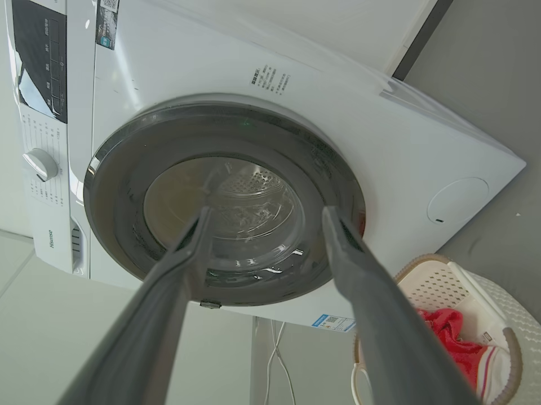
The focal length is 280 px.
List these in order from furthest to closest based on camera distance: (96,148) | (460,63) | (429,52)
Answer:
(429,52), (460,63), (96,148)

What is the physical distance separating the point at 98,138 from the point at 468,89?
839 mm

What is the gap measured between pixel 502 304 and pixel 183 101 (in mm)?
528

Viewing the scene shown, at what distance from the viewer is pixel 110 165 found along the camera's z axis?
0.409 meters

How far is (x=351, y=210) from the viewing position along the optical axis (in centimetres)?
46.5

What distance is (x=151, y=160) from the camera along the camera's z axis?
1.366 feet

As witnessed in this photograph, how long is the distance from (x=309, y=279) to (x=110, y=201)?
415mm

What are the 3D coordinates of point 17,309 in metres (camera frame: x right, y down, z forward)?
(-1.027, 0.435, 1.075)

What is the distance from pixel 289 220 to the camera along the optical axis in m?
0.594

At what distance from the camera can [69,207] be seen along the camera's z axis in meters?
0.521

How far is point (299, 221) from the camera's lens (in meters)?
0.548

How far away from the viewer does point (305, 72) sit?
0.378m

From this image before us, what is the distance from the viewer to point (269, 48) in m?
0.364

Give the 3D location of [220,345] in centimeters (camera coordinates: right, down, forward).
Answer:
(-26.2, 74.3, 144.3)

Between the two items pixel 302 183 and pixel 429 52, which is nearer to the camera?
pixel 302 183

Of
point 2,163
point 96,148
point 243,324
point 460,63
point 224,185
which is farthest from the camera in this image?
point 243,324

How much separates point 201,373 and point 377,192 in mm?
1291

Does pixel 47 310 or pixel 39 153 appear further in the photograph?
pixel 47 310

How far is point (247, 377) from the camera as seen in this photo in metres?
1.404

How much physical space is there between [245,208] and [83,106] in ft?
1.097

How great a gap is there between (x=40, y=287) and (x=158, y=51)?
1306mm

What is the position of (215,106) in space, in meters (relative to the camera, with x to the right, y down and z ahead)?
(-0.071, -0.123, 0.354)
